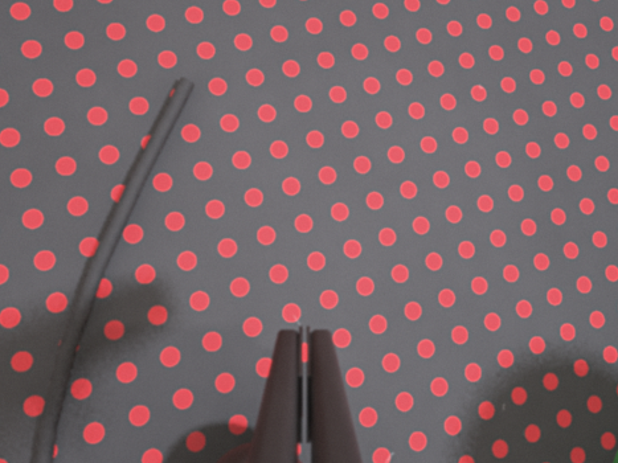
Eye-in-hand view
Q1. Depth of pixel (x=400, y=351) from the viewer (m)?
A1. 0.192 metres

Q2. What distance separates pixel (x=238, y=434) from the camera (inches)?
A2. 7.0 inches

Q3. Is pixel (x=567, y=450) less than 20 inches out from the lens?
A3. Yep

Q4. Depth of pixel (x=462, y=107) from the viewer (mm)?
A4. 208 millimetres

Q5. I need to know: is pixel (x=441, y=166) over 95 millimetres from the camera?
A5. Yep

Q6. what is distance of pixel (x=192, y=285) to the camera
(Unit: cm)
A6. 17.9 centimetres

